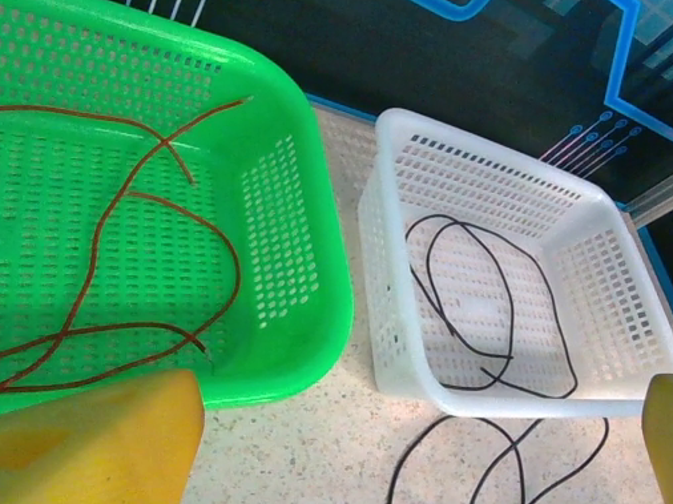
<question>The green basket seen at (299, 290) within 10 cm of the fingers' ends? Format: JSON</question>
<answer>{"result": false}</answer>
